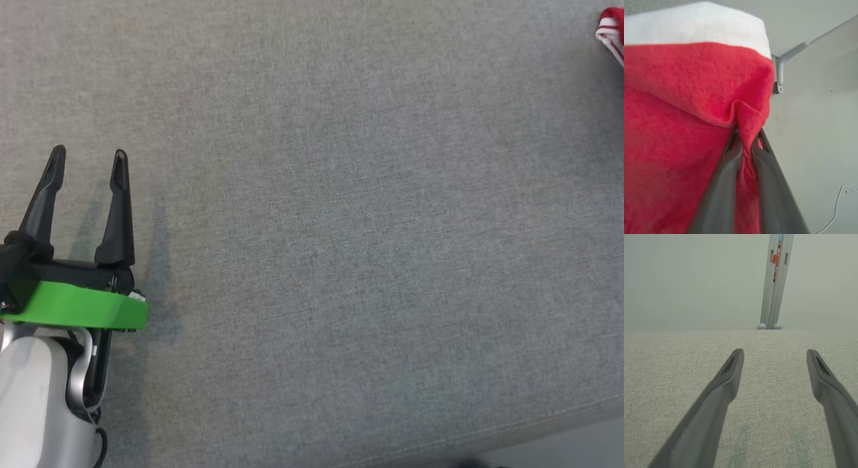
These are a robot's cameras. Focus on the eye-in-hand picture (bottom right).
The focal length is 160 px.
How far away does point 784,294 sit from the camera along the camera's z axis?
22.56 inches

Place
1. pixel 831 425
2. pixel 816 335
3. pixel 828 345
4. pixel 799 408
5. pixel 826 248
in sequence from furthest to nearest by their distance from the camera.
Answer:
pixel 826 248 > pixel 816 335 > pixel 828 345 > pixel 799 408 > pixel 831 425

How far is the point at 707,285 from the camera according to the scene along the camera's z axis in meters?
0.537

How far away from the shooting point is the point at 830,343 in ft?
0.925

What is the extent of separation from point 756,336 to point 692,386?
0.149m

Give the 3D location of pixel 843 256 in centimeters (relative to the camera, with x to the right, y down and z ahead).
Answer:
(37.2, -34.8, 50.4)

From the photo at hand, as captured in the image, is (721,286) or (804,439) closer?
(804,439)

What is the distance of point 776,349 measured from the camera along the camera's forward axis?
10.03 inches

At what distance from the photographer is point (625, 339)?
0.918 feet

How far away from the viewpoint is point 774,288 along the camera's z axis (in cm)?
55.8

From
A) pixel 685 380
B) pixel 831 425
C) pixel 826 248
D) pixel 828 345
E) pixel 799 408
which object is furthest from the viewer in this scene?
pixel 826 248

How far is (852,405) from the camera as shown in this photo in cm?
6.0

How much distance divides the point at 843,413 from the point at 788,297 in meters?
0.588

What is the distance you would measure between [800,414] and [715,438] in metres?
0.117

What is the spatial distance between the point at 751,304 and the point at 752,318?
2.27 inches

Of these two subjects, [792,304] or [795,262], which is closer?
[795,262]

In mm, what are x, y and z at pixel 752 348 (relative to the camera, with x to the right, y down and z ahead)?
(21, -5, 259)

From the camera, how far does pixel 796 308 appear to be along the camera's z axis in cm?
61.1

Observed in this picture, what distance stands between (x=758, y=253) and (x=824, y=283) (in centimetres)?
27.7

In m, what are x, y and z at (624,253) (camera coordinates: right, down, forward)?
(-0.317, -0.268, 0.470)

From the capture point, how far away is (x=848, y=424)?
2.19 inches

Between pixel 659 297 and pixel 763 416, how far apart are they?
0.534 metres

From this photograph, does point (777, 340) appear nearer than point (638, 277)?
Yes
